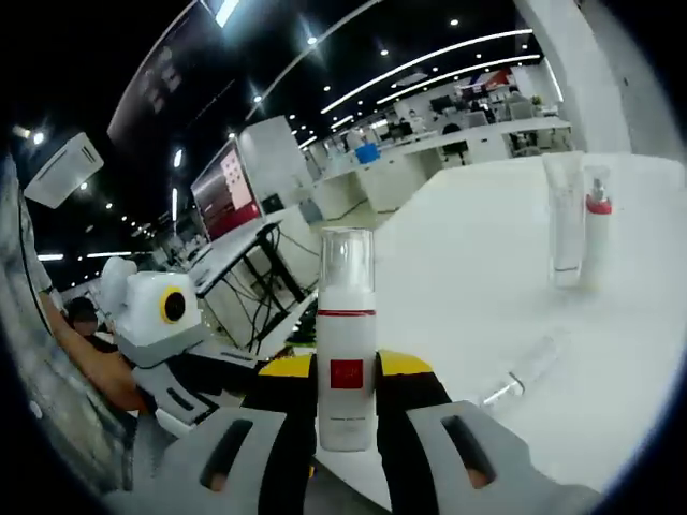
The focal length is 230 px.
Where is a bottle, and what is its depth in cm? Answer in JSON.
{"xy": [347, 346], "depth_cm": 9.9}
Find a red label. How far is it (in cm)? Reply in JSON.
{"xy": [347, 370], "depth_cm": 9.7}
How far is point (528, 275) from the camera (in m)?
0.266
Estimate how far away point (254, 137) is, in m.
4.021
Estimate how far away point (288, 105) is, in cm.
407.2
